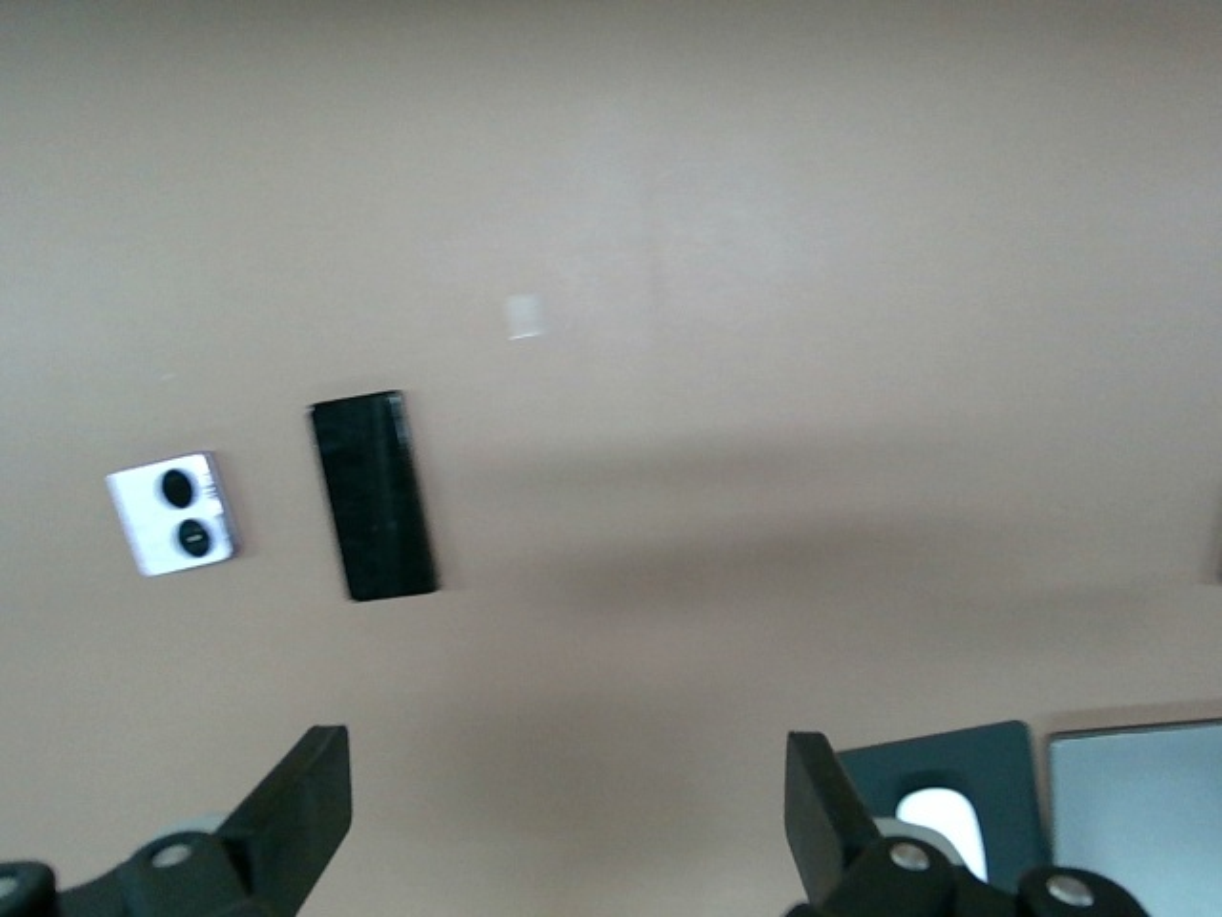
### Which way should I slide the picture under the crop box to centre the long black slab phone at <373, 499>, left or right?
right

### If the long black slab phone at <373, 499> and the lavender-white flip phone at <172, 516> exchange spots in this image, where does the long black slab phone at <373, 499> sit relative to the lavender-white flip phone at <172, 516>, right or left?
left

